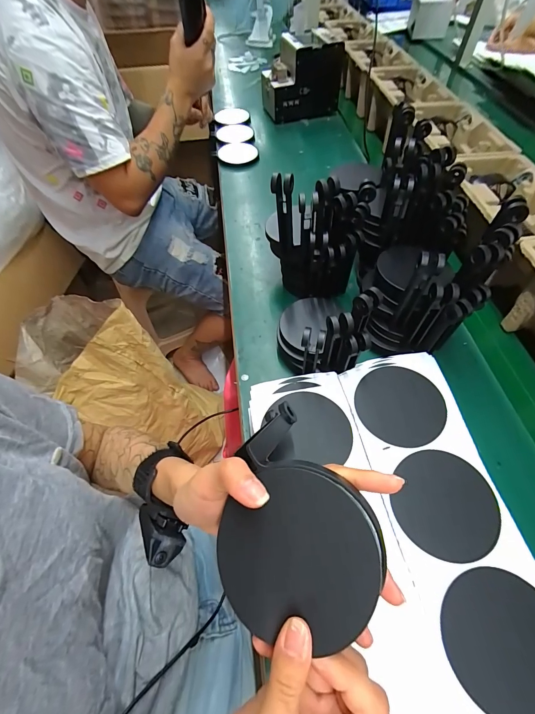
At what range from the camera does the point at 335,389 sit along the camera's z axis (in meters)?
0.360

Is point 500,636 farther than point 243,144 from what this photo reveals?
No

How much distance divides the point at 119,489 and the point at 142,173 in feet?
1.971

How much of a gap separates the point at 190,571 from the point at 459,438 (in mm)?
336

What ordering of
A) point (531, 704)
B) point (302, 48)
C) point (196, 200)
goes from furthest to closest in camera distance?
point (196, 200) > point (302, 48) > point (531, 704)

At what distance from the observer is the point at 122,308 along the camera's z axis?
685mm

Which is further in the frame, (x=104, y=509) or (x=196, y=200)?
(x=196, y=200)

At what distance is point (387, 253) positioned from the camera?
43.3 centimetres

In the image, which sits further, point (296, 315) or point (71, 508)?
point (296, 315)

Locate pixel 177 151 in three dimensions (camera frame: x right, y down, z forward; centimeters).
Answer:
(-29.9, -68.6, 105.0)

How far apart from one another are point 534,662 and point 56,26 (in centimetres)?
97.5

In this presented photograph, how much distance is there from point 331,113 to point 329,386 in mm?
872

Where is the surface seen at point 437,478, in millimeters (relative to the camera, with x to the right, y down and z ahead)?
(165, 118, 299)

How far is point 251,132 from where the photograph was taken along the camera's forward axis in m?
0.836

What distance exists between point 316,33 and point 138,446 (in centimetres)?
107.5

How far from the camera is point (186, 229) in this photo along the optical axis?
0.877m

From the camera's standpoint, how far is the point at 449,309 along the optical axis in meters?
0.336

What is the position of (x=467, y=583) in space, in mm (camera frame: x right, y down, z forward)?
(166, 188, 254)

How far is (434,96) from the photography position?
0.662m

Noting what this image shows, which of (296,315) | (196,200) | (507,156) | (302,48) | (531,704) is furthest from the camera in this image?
(196,200)

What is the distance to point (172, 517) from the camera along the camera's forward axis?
11.28 inches

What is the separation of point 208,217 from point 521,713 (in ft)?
3.791

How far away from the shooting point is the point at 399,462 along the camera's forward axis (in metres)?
0.308
